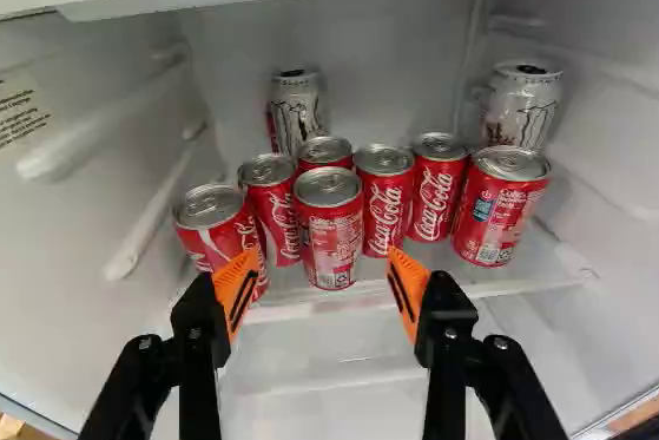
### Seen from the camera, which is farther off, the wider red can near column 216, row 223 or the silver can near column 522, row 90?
silver can

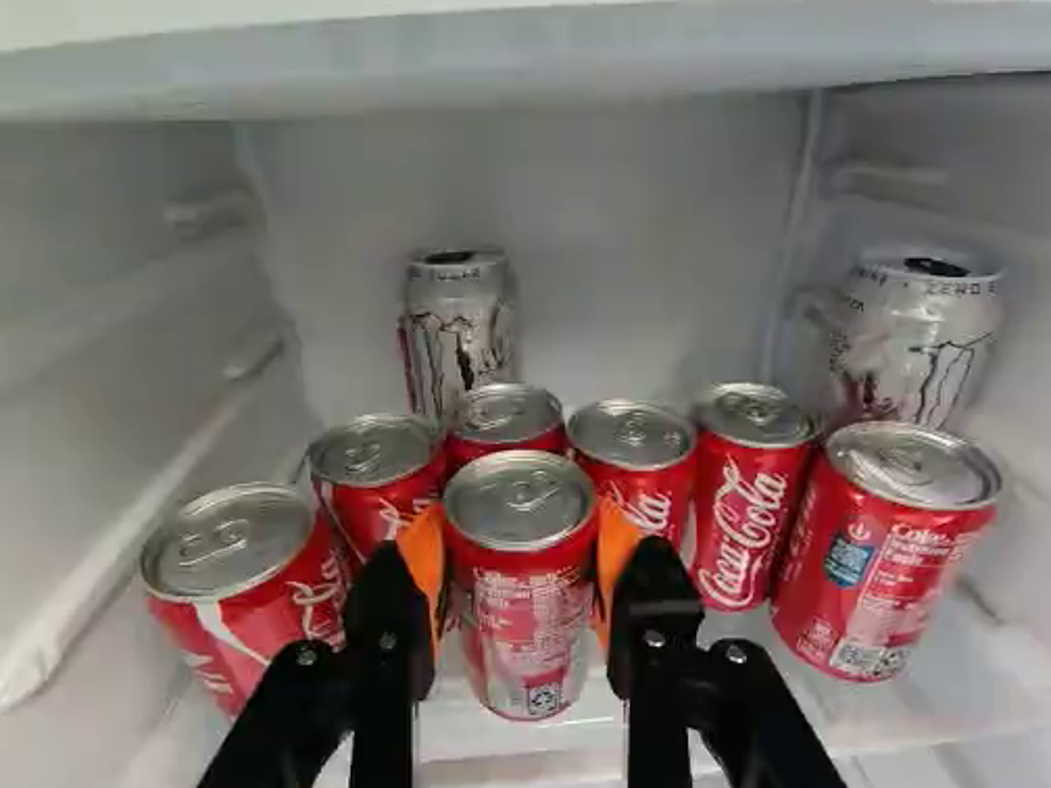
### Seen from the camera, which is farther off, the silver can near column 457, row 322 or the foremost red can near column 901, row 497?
silver can

